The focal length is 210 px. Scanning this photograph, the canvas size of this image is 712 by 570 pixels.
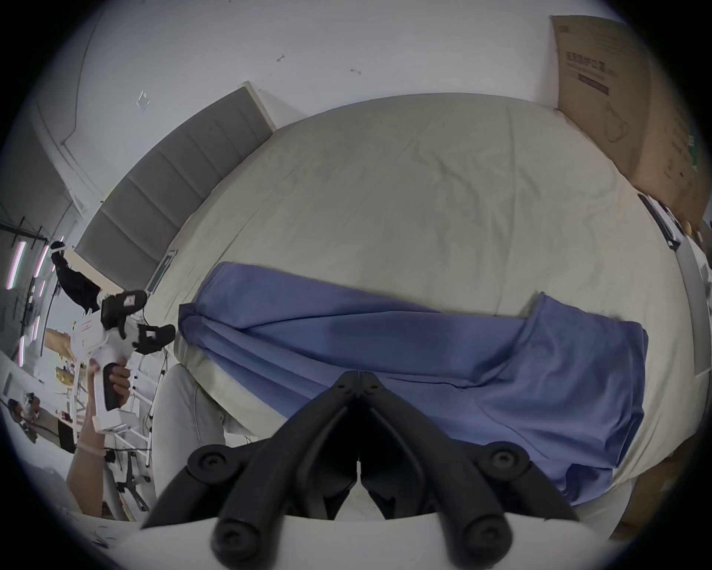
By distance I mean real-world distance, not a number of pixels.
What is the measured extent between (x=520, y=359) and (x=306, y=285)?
244mm

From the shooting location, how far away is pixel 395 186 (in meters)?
0.312

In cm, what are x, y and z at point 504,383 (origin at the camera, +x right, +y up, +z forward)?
(12.2, -8.1, 13.3)

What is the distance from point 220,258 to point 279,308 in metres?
0.244

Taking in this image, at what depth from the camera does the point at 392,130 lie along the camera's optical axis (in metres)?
0.444

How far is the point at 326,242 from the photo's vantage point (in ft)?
0.968

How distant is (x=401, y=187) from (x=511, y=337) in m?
0.263

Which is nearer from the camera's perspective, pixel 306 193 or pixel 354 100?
pixel 306 193

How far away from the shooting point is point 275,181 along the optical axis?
48.0 centimetres

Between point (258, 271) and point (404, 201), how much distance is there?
242 mm

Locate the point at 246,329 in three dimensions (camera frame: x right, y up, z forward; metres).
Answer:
(-0.145, -0.059, 0.253)

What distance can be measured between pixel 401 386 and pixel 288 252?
0.247m

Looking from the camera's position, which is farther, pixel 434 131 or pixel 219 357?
pixel 434 131

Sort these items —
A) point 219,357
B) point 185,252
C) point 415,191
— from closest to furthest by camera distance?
point 219,357 < point 415,191 < point 185,252

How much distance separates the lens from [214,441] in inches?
8.57

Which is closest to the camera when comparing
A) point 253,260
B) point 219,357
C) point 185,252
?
point 219,357

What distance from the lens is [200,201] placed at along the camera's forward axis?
69.9 cm

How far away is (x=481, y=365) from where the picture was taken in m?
0.151

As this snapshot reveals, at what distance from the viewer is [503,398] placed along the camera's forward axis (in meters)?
0.128

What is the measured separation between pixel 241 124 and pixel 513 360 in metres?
1.289

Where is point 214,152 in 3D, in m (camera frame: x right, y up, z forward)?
(-0.638, 0.598, 0.686)

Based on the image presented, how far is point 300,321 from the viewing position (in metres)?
0.229
